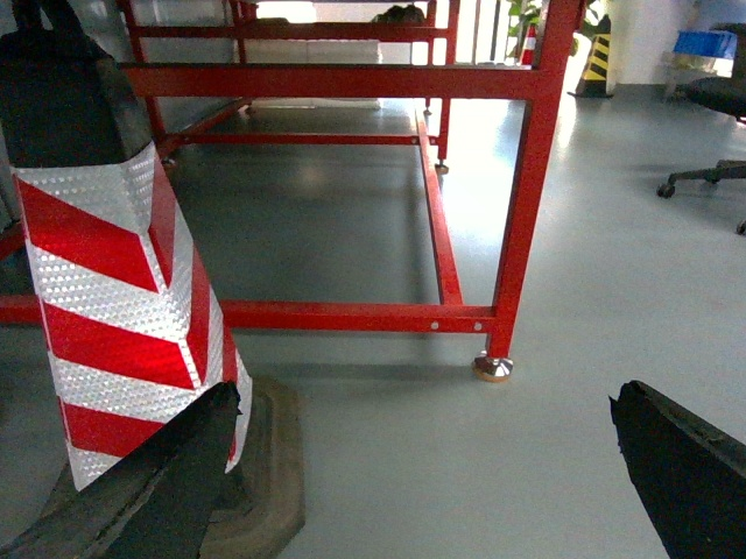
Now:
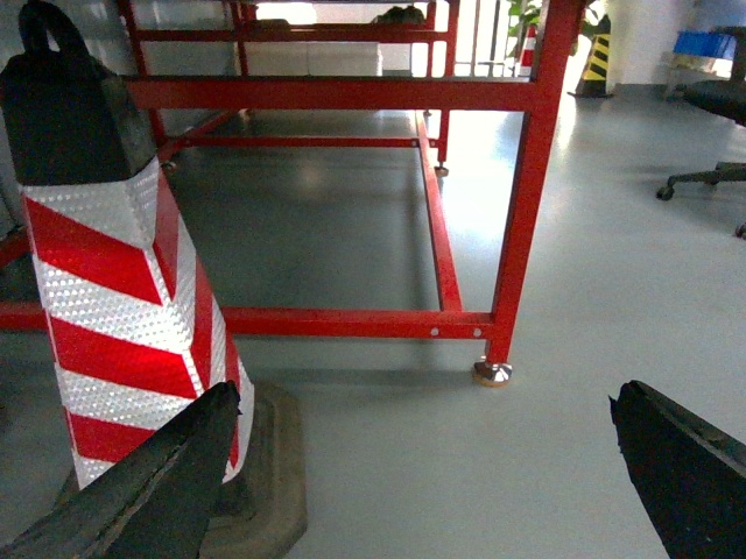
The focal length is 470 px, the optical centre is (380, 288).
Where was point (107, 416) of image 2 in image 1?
[102, 406]
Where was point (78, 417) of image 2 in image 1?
[72, 407]
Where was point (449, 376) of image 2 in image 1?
[449, 371]
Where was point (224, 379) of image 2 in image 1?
[221, 371]
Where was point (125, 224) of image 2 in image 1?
[120, 208]
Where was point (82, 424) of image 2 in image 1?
[76, 414]
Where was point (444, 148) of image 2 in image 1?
[444, 146]
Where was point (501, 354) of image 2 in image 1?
[502, 349]
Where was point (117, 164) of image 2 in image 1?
[111, 146]
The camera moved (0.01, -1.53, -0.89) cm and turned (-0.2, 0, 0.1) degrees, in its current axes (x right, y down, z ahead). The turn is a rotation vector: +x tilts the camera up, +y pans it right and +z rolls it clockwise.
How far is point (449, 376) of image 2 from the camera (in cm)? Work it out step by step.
Match in image 1: (449, 371)
Lens distortion: small
With the camera's turn undone = (449, 371) rotated by (0.2, 0, -0.1) degrees = (449, 369)
Parallax in y = 369 - 376 = -7 px, too small to triangulate
Estimated depth ≈ 96.1 cm
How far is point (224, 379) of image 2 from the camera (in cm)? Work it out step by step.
Match in image 1: (221, 371)
Lens distortion: small
With the camera's turn undone = (221, 371) rotated by (0.2, 0, -0.1) degrees = (221, 370)
Parallax in y = 370 - 379 = -9 px, too small to triangulate
Estimated depth ≈ 64.9 cm
